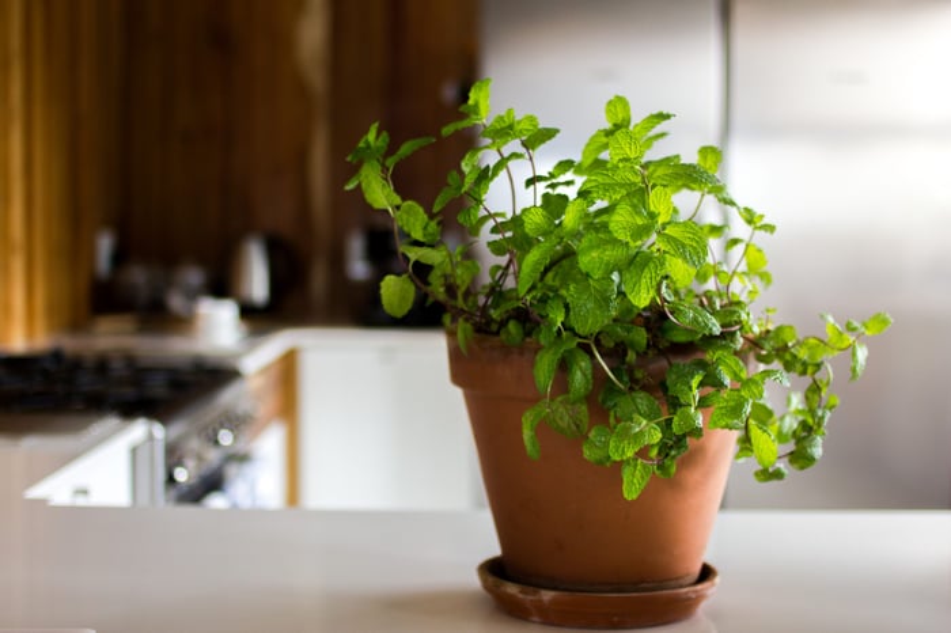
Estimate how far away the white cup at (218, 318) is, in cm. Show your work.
Edge pixels: (193, 326), (243, 326)
Actual size: about 9.3 cm
Size in pixels = 243 - 193 = 50 px
Focal length: about 2320 px
Depth = focal length * actual size / size in pixels = 2320 * 9.3 / 50 = 431.5 cm
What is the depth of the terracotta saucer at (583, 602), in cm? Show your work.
Edge pixels: (479, 582), (712, 591)
Actual size: about 14.6 cm
Size in pixels = sqrt((712 - 479)^2 + (591 - 582)^2) = 233 px
Depth = focal length * actual size / size in pixels = 2320 * 14.6 / 233 = 145.4 cm
